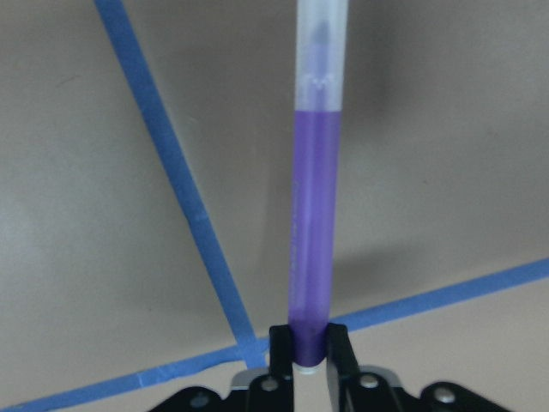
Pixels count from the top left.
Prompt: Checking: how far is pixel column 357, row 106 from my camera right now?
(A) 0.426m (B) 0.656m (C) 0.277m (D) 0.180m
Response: D

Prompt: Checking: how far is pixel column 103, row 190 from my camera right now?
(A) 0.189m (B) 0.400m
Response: A

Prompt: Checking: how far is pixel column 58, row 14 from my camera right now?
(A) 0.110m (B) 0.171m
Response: B

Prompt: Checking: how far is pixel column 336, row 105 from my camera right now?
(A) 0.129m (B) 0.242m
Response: A

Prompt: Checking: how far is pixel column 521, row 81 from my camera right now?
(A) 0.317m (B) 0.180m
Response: B

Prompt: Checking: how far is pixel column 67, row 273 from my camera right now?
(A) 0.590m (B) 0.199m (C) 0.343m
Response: B

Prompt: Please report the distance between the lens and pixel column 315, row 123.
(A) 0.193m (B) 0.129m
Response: B

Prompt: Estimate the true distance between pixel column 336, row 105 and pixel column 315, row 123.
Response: 0.009m.

